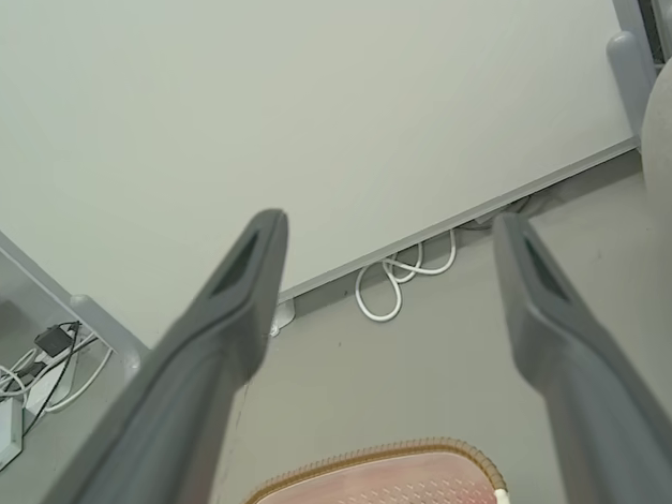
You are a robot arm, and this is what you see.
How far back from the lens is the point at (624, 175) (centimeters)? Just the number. 78.5
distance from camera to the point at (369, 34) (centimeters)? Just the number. 65.2
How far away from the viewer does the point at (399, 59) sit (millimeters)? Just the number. 669
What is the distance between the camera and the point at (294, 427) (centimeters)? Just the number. 80.9
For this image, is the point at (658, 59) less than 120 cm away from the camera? yep
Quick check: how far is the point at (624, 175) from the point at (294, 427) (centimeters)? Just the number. 64.3
